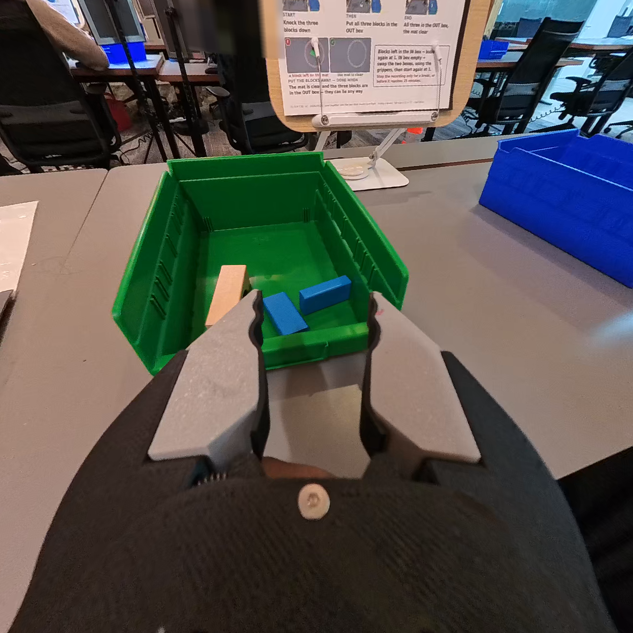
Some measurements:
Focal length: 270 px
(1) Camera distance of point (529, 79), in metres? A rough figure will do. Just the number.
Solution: 2.33
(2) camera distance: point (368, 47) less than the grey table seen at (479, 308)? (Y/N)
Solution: N.
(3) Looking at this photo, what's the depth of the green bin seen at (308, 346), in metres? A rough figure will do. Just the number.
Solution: 0.22
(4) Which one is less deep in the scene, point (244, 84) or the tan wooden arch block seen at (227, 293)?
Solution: tan wooden arch block seen at (227, 293)
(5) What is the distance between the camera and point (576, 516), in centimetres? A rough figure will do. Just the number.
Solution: 33
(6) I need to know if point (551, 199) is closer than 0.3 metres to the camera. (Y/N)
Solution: N.
